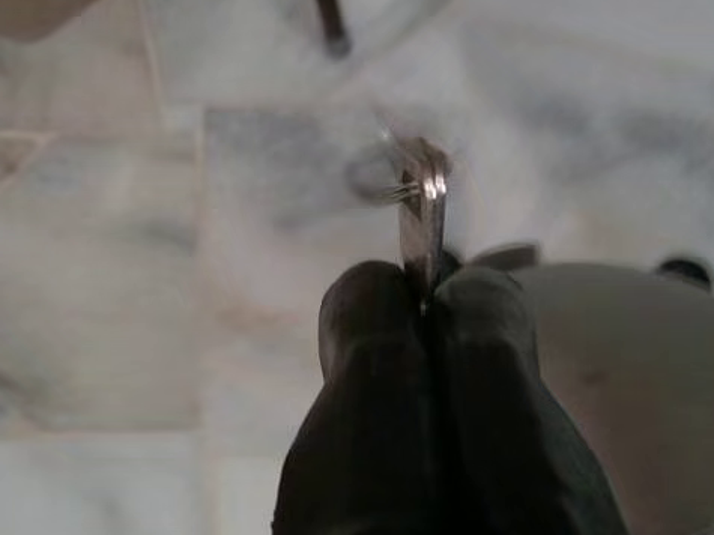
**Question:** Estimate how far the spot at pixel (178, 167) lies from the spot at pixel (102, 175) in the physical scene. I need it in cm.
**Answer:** 8.0 centimetres

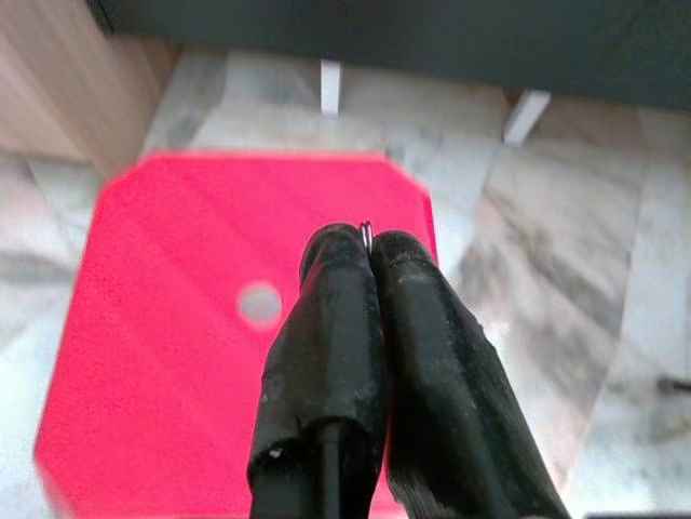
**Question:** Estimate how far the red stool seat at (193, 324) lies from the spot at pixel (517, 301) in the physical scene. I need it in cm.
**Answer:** 66.4 centimetres

